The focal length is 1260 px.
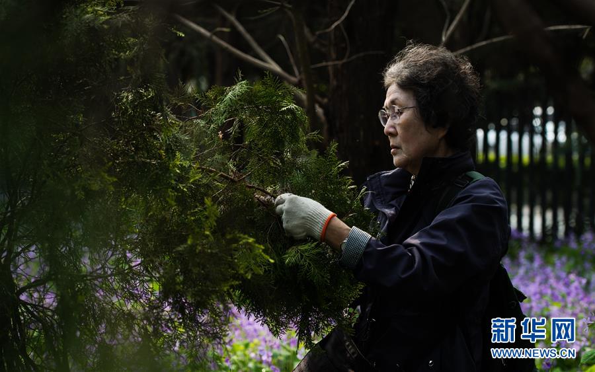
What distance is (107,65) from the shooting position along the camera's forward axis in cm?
391

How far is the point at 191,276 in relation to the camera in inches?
147

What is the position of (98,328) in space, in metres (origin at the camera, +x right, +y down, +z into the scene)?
(-0.65, 0.47, 4.11)

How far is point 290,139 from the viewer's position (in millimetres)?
4676

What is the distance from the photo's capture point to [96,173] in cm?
381

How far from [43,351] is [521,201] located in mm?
16608

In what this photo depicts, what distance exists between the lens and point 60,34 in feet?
12.0

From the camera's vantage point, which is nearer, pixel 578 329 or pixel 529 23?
pixel 529 23

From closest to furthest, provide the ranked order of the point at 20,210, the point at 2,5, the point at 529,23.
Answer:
1. the point at 529,23
2. the point at 2,5
3. the point at 20,210

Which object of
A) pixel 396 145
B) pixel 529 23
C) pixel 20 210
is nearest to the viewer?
pixel 529 23

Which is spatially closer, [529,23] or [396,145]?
[529,23]

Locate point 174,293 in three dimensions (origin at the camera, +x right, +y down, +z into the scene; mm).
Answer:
(-375, 326, 3840)

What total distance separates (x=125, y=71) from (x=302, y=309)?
109 cm

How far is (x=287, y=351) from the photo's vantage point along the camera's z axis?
825cm

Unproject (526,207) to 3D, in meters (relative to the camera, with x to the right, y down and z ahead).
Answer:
(5.28, 0.49, 29.09)

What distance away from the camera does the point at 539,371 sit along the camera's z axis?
302 inches

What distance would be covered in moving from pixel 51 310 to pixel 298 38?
171 inches

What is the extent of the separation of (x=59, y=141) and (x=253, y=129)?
33.7 inches

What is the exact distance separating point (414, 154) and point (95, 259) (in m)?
1.44

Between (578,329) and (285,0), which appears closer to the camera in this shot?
(285,0)

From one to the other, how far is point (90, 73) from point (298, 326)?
123 cm

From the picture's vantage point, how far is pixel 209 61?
2386 centimetres

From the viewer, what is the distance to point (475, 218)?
4309 mm
